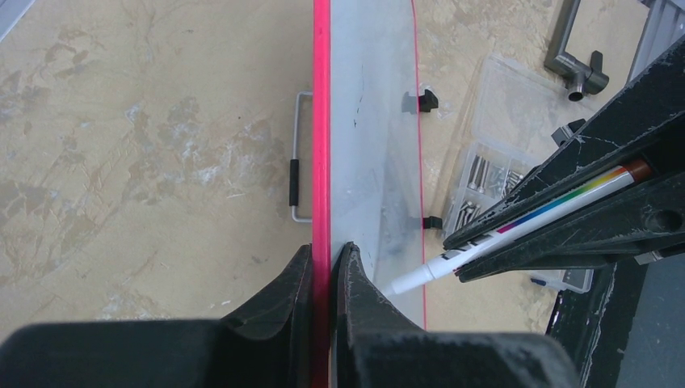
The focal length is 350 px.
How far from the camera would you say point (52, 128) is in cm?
34.9

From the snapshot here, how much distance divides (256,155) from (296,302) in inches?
12.72

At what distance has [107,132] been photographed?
0.360 m

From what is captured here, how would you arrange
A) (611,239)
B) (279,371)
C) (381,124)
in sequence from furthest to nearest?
(381,124), (611,239), (279,371)

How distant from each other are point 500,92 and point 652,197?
0.395 meters

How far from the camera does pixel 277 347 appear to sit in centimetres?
6.2

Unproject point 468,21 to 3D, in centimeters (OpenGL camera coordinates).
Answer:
(16.6, 24.3, -47.7)

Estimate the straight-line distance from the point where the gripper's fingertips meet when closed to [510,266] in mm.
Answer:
79

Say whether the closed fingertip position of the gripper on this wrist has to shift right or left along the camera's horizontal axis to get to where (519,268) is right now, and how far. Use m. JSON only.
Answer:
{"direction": "right", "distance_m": 0.088}

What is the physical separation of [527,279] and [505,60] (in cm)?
30.0

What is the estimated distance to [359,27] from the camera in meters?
0.178

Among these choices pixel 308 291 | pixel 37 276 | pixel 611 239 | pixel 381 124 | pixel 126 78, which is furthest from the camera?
pixel 126 78

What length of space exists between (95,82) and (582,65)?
1.999ft

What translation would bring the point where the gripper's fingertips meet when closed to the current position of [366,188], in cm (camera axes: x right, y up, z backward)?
(1.7, 2.9, -3.1)

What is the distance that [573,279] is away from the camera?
17.31 inches

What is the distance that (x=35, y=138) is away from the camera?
344 mm

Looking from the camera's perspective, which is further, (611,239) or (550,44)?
(550,44)

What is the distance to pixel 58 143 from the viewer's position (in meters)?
0.348

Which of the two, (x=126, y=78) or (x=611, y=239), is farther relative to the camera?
(x=126, y=78)

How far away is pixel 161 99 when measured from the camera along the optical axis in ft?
1.232

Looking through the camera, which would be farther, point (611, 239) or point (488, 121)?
point (488, 121)

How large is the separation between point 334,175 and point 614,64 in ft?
1.978

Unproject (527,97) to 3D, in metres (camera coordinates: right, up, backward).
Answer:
(0.252, 0.139, -0.482)

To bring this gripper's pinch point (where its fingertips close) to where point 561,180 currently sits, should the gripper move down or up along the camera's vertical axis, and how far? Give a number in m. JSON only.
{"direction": "up", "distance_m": 0.031}

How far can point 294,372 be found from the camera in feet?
0.275

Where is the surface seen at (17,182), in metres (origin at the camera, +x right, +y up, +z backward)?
(-0.324, 0.014, -0.336)

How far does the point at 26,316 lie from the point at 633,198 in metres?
0.467
